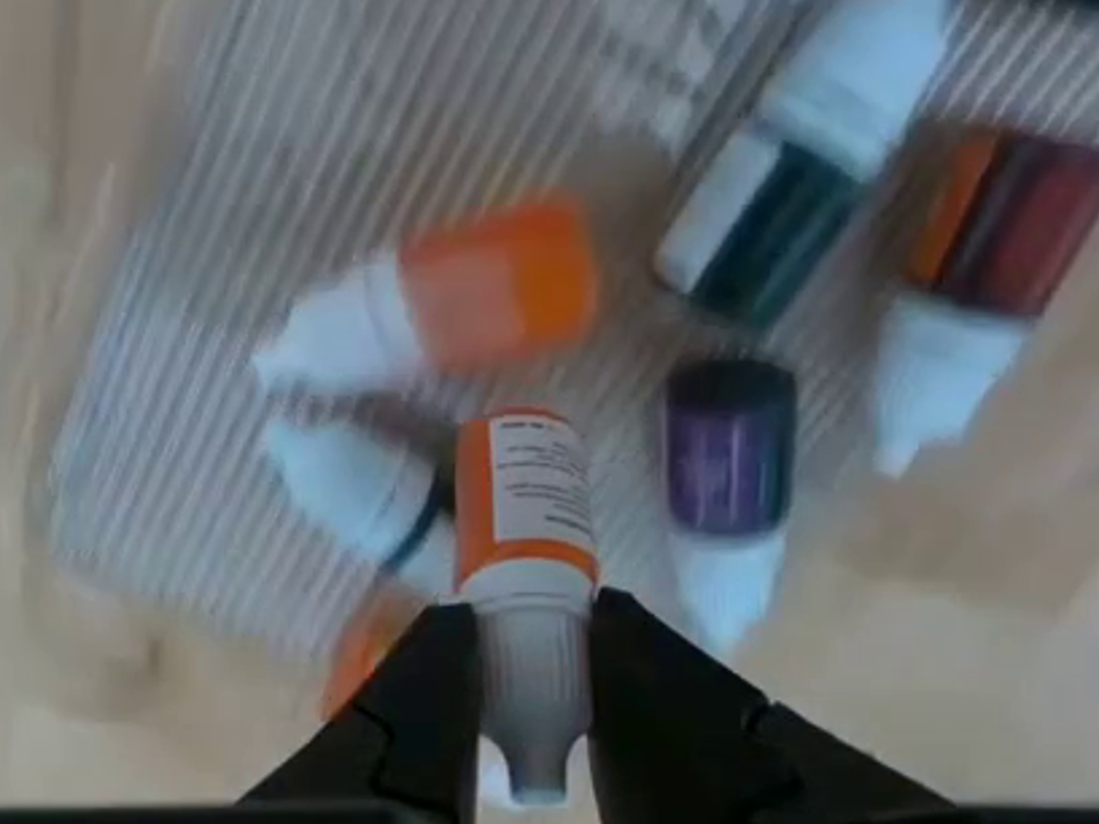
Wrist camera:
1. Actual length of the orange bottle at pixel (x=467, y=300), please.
49 mm.
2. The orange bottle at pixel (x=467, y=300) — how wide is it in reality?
17 mm.
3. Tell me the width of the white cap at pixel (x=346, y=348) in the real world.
16 mm.
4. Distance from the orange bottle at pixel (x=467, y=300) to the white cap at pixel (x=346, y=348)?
18 mm.
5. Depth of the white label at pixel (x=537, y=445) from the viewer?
112 mm.
